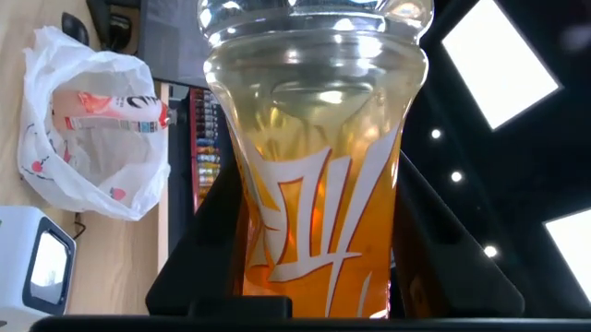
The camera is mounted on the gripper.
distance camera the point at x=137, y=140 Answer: 60.9 cm.
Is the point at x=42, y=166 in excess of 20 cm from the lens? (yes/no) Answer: Yes.
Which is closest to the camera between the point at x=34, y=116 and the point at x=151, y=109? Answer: The point at x=34, y=116.
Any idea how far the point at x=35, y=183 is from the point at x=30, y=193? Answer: 3.3 cm.
